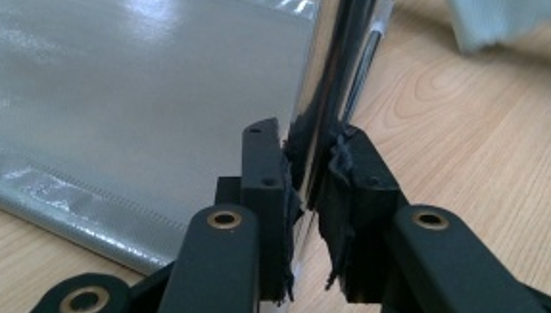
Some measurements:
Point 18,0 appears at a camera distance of two hundred eighty-one millimetres.
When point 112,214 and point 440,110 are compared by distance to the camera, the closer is point 112,214.
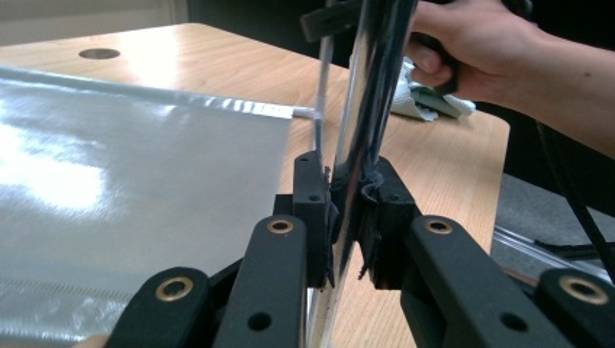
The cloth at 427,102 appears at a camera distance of four hundred three millimetres.
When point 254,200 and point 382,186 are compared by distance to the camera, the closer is point 382,186.
